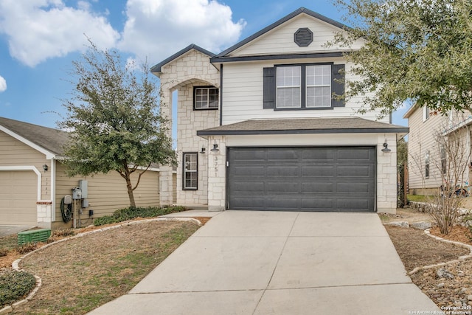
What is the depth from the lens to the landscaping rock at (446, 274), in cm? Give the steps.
Opposite edges: (436, 274), (454, 276)
Real span parallel to the image plane ~ 27.9 cm
Span in pixels = sqrt((454 - 436)**2 + (276 - 274)**2) = 18 px
Focal length ~ 400 px
Depth = focal length * real span / span in pixels = 400 * 27.9 / 18 = 620.0 cm
